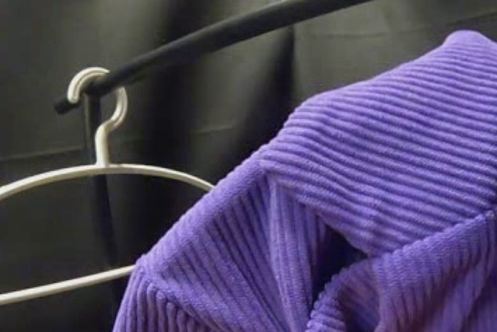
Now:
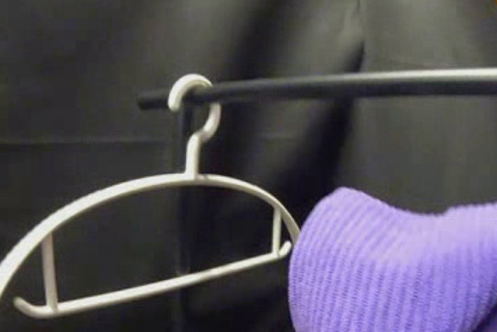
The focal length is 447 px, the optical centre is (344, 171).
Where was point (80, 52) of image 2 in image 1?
[3, 72]
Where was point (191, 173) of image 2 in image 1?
[102, 163]
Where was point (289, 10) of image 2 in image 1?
[209, 4]
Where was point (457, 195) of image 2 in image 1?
hidden
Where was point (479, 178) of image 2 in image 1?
hidden
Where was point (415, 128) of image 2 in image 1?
hidden
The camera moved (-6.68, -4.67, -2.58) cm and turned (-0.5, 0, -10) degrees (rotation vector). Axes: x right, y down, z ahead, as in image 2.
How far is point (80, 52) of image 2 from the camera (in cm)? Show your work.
Same point in image 1: (3, 72)
Lens distortion: too large to triangulate
Depth by eye ≈ 40.0 cm
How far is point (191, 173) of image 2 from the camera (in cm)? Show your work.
Same point in image 1: (102, 163)
Lens distortion: too large to triangulate
Depth by eye ≈ 35.4 cm
